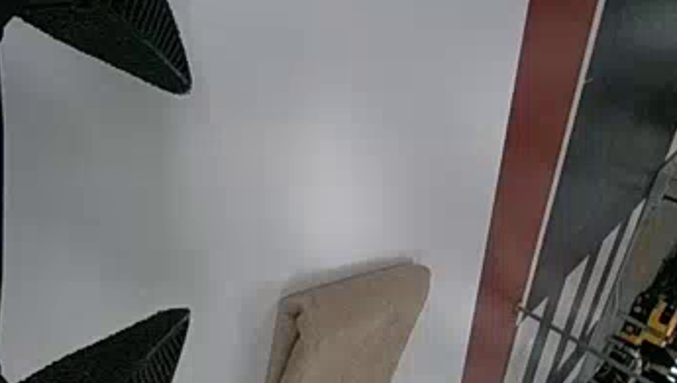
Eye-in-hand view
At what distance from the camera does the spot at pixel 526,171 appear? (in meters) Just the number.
2.522
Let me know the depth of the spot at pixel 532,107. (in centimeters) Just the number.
227.6
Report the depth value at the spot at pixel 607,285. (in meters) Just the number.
5.450
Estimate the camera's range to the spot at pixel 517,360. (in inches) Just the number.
148.1
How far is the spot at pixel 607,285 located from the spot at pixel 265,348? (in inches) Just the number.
251.3
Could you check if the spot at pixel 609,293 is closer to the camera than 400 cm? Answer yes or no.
No.
